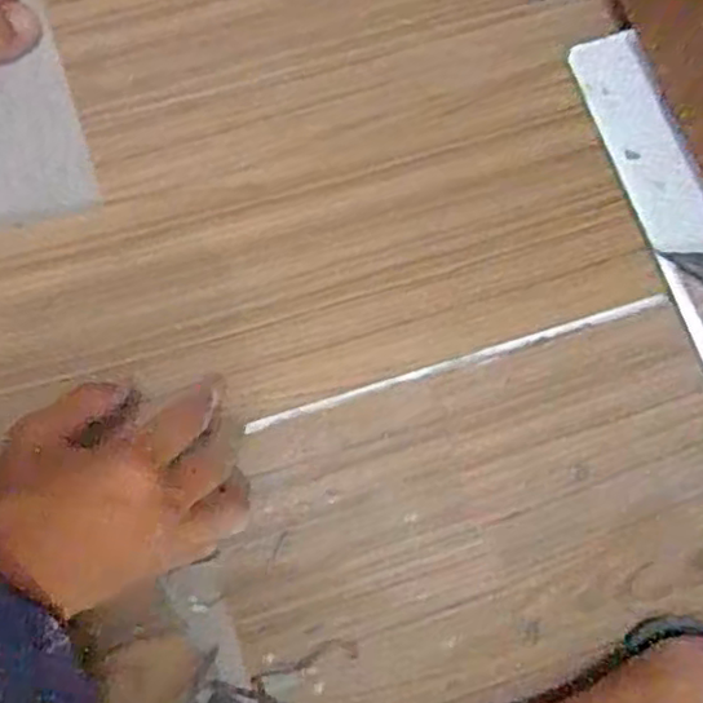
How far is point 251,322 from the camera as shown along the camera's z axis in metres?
0.476

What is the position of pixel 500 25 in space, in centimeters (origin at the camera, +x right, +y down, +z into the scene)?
(10.0, -22.3, 55.4)

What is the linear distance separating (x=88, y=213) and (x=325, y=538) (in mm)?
246

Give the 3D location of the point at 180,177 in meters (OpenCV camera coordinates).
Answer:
(-0.110, -0.112, 0.493)

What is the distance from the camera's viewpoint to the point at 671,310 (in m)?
0.517

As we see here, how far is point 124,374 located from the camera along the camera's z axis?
17.80 inches

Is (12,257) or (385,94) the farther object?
(385,94)

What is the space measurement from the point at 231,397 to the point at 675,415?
0.267m

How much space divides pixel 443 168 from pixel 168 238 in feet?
0.610

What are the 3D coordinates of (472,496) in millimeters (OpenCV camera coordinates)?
(69, 86, 474)

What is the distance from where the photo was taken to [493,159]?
532 millimetres

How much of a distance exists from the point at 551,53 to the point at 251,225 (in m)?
0.237

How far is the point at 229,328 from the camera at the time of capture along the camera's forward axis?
1.550ft

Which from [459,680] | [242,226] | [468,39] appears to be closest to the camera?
[459,680]

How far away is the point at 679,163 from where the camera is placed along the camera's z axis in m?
0.537

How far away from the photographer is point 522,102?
0.544m

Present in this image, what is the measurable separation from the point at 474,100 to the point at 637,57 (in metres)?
0.107

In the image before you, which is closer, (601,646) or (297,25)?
(601,646)

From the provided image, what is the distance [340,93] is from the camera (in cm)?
52.7

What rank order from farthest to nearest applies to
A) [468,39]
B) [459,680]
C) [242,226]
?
[468,39] → [242,226] → [459,680]

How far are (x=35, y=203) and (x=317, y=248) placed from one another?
0.592ft

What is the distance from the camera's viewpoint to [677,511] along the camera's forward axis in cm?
48.9

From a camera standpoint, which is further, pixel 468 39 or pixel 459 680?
pixel 468 39
